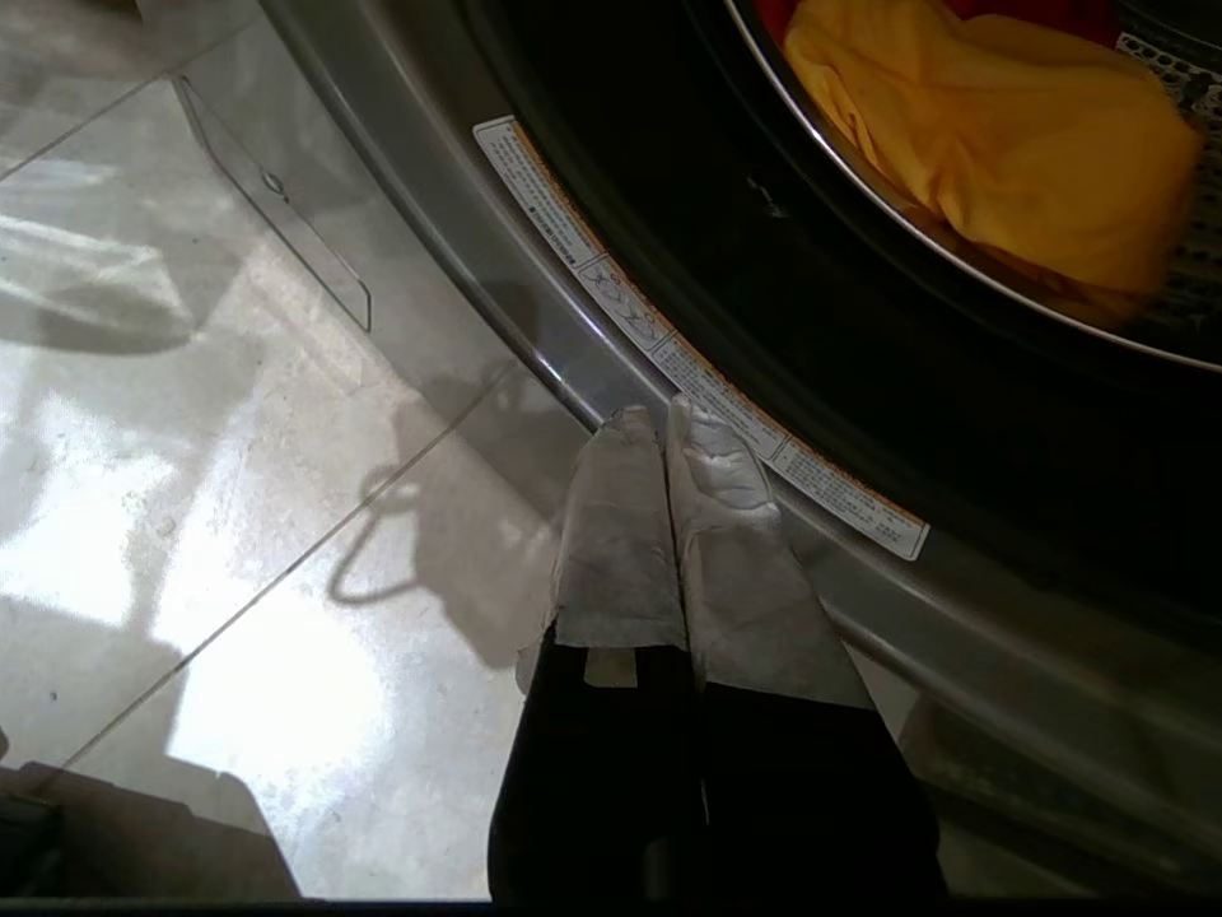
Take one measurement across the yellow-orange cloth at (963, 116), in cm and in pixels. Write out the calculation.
Real size: about 15.7 cm
Opposite edges: (784, 48), (1186, 201)
Apparent size = sqrt((1186 - 784)^2 + (201 - 48)^2) = 430 px
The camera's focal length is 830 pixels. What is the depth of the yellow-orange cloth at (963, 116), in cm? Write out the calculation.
Depth = focal length * real size / apparent size = 830 * 15.7 / 430 = 30.3 cm
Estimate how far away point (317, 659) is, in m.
0.604
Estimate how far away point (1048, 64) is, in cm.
29.4
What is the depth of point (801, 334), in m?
0.326
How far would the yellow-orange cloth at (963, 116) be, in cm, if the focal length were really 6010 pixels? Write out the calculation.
Depth = focal length * real size / apparent size = 6010 * 15.7 / 430 = 219.4 cm
